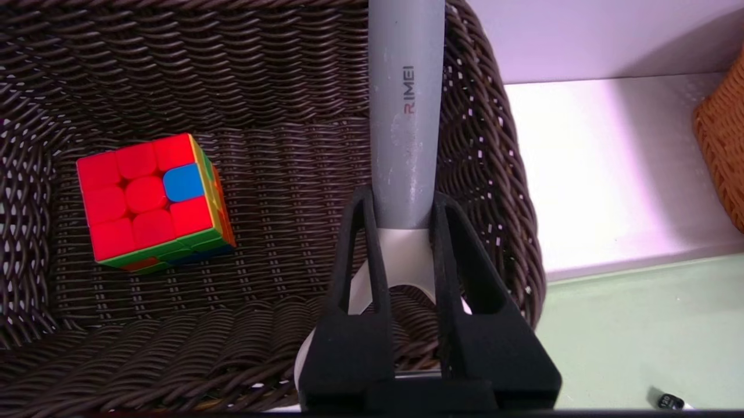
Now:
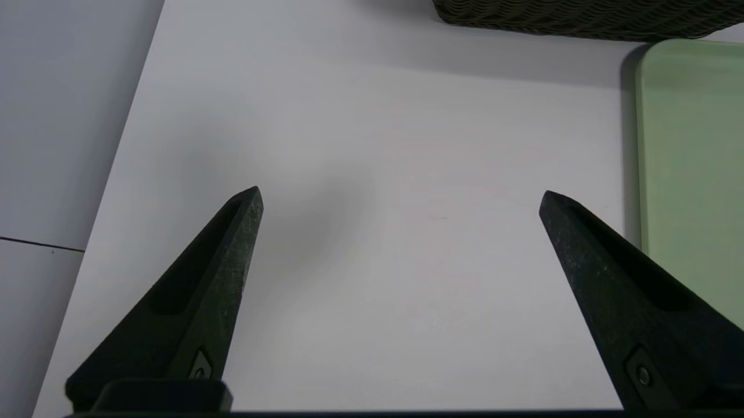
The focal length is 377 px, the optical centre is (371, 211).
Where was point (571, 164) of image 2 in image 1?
out of view
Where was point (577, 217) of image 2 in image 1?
on the gripper
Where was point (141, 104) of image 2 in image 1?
out of view
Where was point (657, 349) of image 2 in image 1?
on the gripper
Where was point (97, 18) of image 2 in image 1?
out of view
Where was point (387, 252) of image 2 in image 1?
out of view
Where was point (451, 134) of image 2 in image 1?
out of view
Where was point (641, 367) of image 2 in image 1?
on the gripper
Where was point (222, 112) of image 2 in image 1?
out of view
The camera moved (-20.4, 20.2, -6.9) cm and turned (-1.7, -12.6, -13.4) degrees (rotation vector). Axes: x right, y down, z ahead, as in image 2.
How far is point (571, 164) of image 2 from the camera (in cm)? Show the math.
In image 1: out of view, so can't triangulate
Estimated depth ≈ 29.9 cm
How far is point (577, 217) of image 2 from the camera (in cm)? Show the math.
In image 1: it moves with the camera, so can't triangulate
Estimated depth ≈ 10.5 cm
